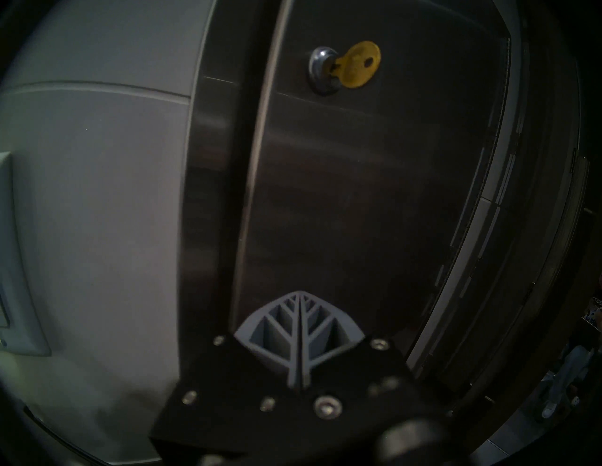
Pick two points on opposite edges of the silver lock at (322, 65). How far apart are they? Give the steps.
Physical size ≈ 2.8 cm
Edges: (322, 46), (324, 95)
Apparent size = sqrt((324 - 322)^2 + (95 - 46)^2) = 49 px
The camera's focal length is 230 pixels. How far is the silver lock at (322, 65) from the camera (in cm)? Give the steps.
Distance = focal length * physical size / apparent size = 230 * 2.8 / 49 = 13.1 cm
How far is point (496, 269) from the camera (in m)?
0.929
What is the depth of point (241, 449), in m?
0.041
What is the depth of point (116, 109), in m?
0.085
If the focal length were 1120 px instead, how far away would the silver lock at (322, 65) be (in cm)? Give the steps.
Distance = focal length * physical size / apparent size = 1120 * 2.8 / 49 = 64.0 cm
